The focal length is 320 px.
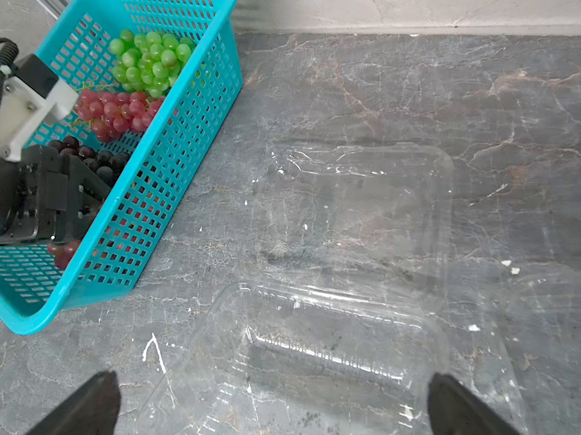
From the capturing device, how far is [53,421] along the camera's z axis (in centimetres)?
6.6

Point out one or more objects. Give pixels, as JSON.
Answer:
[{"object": "clear container", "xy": [331, 364]}]

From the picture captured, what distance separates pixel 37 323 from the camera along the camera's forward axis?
0.774ft

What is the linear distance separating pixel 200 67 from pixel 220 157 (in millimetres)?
99

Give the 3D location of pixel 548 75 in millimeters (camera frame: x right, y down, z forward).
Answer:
(229, -118, 291)

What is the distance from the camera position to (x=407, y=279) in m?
0.271

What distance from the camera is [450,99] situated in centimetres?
31.0

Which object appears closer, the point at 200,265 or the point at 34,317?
the point at 34,317

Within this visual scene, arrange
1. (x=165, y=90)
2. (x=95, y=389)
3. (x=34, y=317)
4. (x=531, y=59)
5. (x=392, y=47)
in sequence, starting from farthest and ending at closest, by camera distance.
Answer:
(x=165, y=90) → (x=392, y=47) → (x=531, y=59) → (x=34, y=317) → (x=95, y=389)

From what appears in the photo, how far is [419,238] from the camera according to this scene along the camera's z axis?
0.914 ft

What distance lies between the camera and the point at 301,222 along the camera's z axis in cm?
31.5

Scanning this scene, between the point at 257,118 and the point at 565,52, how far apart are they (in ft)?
0.980

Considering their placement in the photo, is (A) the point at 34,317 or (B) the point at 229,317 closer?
(A) the point at 34,317

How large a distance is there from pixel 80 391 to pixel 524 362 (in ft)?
0.888

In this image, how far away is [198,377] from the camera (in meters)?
0.296

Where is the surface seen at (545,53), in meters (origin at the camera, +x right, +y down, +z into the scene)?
(0.232, -0.141, 0.298)

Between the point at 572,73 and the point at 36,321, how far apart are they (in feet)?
1.573

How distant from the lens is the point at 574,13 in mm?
287
